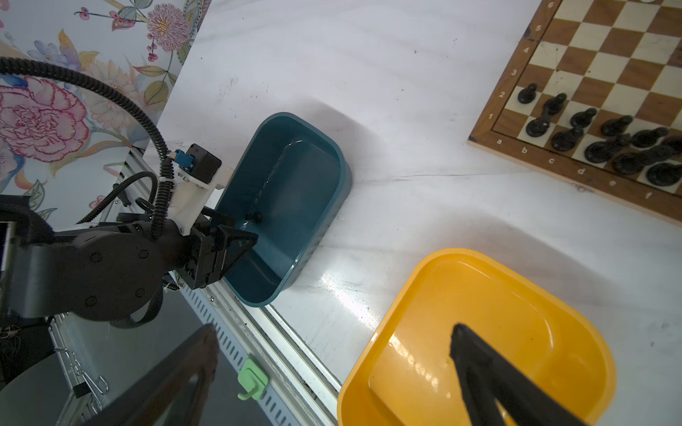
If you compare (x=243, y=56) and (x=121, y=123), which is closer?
(x=243, y=56)

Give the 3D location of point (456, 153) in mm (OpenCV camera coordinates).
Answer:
(157, -57, 301)

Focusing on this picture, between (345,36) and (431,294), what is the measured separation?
1.253ft

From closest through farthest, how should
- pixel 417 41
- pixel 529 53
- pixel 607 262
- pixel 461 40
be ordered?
pixel 607 262, pixel 529 53, pixel 461 40, pixel 417 41

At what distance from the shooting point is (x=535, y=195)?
264 mm

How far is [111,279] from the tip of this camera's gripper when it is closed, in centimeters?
17.8

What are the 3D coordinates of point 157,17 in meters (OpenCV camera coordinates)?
(-0.386, -0.382, 0.526)

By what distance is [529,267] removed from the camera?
0.854 ft

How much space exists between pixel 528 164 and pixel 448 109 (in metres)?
0.110

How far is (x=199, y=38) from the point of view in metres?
0.541

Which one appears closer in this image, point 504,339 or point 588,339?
point 588,339

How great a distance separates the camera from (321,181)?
1.219 feet

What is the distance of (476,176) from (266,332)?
1.237ft

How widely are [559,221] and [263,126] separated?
14.91 inches

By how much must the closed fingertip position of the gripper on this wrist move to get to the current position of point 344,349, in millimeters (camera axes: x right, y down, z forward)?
(18, 144, 240)

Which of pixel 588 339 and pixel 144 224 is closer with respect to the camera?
pixel 588 339

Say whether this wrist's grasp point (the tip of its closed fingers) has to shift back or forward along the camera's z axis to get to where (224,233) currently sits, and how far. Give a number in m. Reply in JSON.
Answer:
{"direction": "forward", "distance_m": 0.195}

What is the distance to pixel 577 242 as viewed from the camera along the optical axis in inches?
9.69

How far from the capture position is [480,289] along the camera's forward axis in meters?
0.274

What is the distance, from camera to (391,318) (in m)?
0.270

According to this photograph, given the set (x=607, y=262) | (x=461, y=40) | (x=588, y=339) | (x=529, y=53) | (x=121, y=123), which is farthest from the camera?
(x=121, y=123)

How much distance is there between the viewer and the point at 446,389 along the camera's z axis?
0.277 meters

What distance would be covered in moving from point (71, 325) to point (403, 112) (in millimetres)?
954

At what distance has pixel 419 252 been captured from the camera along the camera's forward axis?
0.307 metres

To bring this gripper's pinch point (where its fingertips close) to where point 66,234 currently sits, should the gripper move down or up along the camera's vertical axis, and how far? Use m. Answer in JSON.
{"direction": "up", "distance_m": 0.024}

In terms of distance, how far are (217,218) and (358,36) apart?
0.342m

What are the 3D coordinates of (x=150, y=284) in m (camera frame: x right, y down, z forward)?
(-0.148, 0.063, 0.193)
